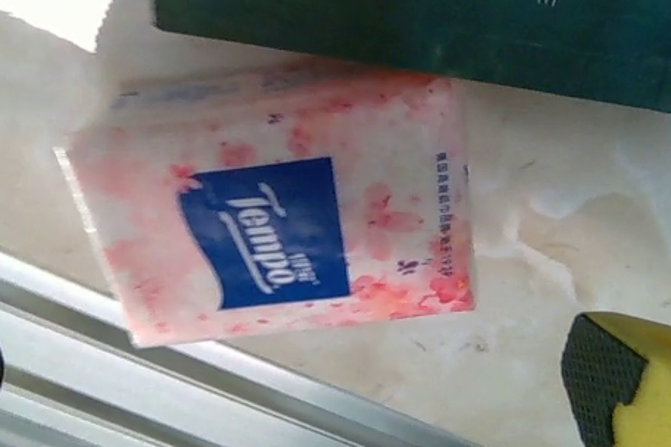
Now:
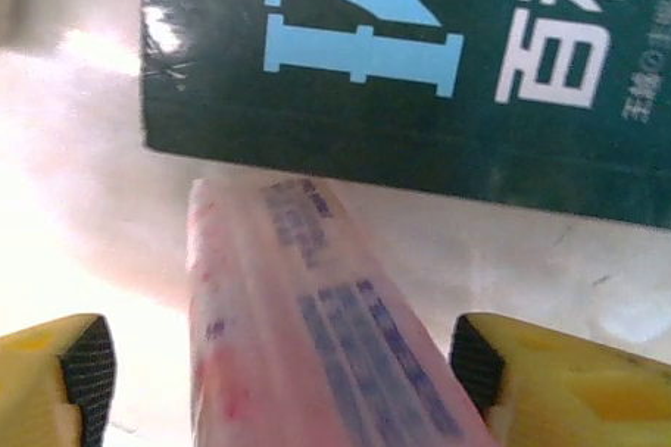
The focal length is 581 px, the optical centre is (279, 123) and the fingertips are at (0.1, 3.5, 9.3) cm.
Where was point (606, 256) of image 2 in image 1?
[534, 142]
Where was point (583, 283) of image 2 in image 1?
[515, 166]
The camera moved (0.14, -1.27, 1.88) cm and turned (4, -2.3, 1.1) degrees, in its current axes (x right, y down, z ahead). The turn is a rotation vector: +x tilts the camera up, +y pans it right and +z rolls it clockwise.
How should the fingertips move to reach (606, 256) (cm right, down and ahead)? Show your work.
Match in image 1: (534, 142)
Lens distortion: small
Corrected for the turn = (534, 142) rotated by (-4, 2.3, -1.1) degrees = (564, 178)
Shift in y = 178 − 256 = -78 px
Pixels from centre = 178 − 123 = 55 px
Depth = (focal length × move down − pixels from centre × move ahead) ÷ shift = (581 × (-1.27) − 55 × 1.88) ÷ (-78) = (-737.87 − 103.4) ÷ (-78) = -841.27 ÷ (-78) = 10.8 cm
Right of the camera = (x − centre x) × depth ÷ focal length = (606 − 279) × 10.8 ÷ 581 = 6.1 cm
Down from the camera = (y − centre y) × depth ÷ focal length = (256 − 123) × 10.8 ÷ 581 = 2.5 cm
From the fingertips = (right, down, depth) − fingertips = (6.1, 2.5, 10.8) − (0.1, 3.5, 9.3) = (6.0, -1.0, 1.5) cm
Between the fingers? no
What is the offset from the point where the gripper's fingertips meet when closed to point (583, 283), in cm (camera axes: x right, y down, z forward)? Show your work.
Match in image 1: (515, 166)
Lens distortion: small
Corrected for the turn = (515, 166) rotated by (-4, 2.3, -1.1) degrees = (546, 203)
Shift in y = 203 − 283 = -80 px
Pixels from centre = 203 − 123 = 80 px
Depth = (focal length × move down − pixels from centre × move ahead) ÷ shift = (581 × (-1.27) − 80 × 1.88) ÷ (-80) = (-737.87 − 150.4) ÷ (-80) = -888.27 ÷ (-80) = 11.1 cm
Right of the camera = (x − centre x) × depth ÷ focal length = (583 − 279) × 11.1 ÷ 581 = 5.8 cm
Down from the camera = (y − centre y) × depth ÷ focal length = (283 − 123) × 11.1 ÷ 581 = 3.1 cm
From the fingertips = (right, down, depth) − fingertips = (5.8, 3.1, 11.1) − (0.1, 3.5, 9.3) = (5.7, -0.4, 1.8) cm
Between the fingers? no
